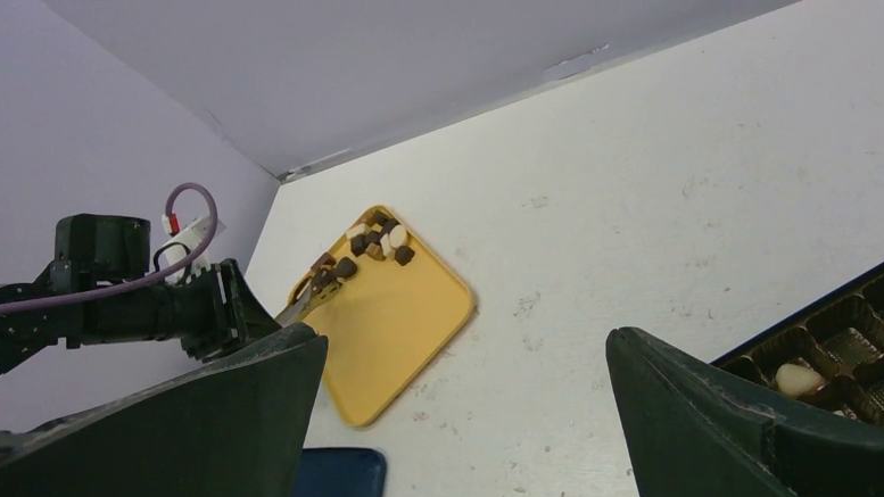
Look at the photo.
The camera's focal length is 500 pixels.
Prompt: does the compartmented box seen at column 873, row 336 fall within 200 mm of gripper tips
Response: nope

